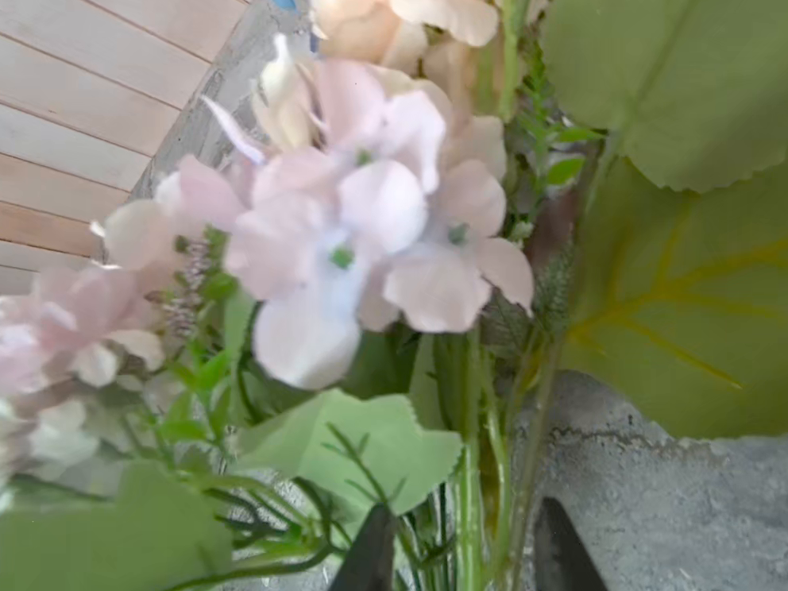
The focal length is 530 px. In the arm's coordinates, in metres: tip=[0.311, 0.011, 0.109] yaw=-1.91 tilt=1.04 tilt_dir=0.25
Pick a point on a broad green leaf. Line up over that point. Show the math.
Broad green leaf: pixel (697, 8)
Where the gripper would land: (670, 482)
Error right in the picture: about 0.044 m
Error up in the picture: about 0.105 m
Picture right, in the arm's axes = (cos(yaw), sin(yaw)) = (cos(-1.91), sin(-1.91)) = (-0.333, -0.943)
Picture up, in the arm's axes = (-sin(yaw), cos(yaw)) = (0.943, -0.333)
Move = error right * picture right + error up * picture up = 0.044 * (-0.333, -0.943) + 0.105 * (0.943, -0.333) = (0.084, -0.076) m
New position = tip + move = (0.311, 0.011) + (0.084, -0.076) = (0.395, -0.065) m
Distance to move = sqrt(0.084^2 + (-0.076)^2) = 0.113 m
Lined up to begin with (within 0.02 m)? 0.113 >= 0.02, so no
